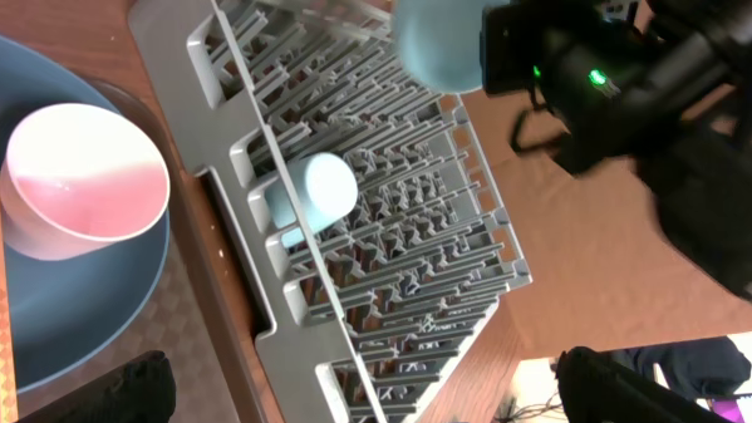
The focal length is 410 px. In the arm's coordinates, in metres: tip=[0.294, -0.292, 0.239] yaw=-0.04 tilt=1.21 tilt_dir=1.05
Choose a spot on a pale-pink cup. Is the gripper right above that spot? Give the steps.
Pale-pink cup: pixel (85, 181)
Going straight down, the gripper lands at: (26, 419)
Offset right in the image ≈ -0.029 m, ignoring height (the point only appears right of the landing spot because of the viewpoint)
Offset up in the image ≈ 0.125 m
Image right, in the arm's axes = (cos(yaw), sin(yaw)) = (cos(-0.04), sin(-0.04)) = (0.999, -0.040)
Image up, in the arm's axes = (-sin(yaw), cos(yaw)) = (0.040, 0.999)
Move = offset right × image right + offset up × image up = -0.029 × (0.999, -0.040) + 0.125 × (0.040, 0.999) = (-0.024, 0.126) m
New position = tip + move = (0.294, -0.292) + (-0.024, 0.126) = (0.270, -0.166) m
Length of the move = √((-0.024)² + 0.126²) = 0.128 m
Lined up (within 0.02 m)? 0.128 ≥ 0.02, so no
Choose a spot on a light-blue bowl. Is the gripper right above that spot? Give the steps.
Light-blue bowl: pixel (77, 296)
Going straight down, the gripper lands at: (26, 419)
Offset right in the image ≈ -0.001 m
Offset up in the image ≈ 0.069 m
Image right, in the arm's axes = (cos(yaw), sin(yaw)) = (cos(-0.04), sin(-0.04)) = (0.999, -0.040)
Image up, in the arm's axes = (-sin(yaw), cos(yaw)) = (0.040, 0.999)
Move = offset right × image right + offset up × image up = -0.001 × (0.999, -0.040) + 0.069 × (0.040, 0.999) = (0.002, 0.069) m
New position = tip + move = (0.294, -0.292) + (0.002, 0.069) = (0.296, -0.223) m
Length of the move = √(0.002² + 0.069²) = 0.069 m
Lined up (within 0.02 m)? 0.069 ≥ 0.02, so no
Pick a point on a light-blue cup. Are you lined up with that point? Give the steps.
Light-blue cup: pixel (325, 182)
Going straight down, the gripper lands at: (26, 419)
Offset right in the image ≈ 0.117 m
Offset up in the image ≈ 0.182 m
Image right, in the arm's axes = (cos(yaw), sin(yaw)) = (cos(-0.04), sin(-0.04)) = (0.999, -0.040)
Image up, in the arm's axes = (-sin(yaw), cos(yaw)) = (0.040, 0.999)
Move = offset right × image right + offset up × image up = 0.117 × (0.999, -0.040) + 0.182 × (0.040, 0.999) = (0.124, 0.177) m
New position = tip + move = (0.294, -0.292) + (0.124, 0.177) = (0.418, -0.115) m
Length of the move = √(0.124² + 0.177²) = 0.216 m
Lined up (within 0.02 m)? 0.216 ≥ 0.02, so no
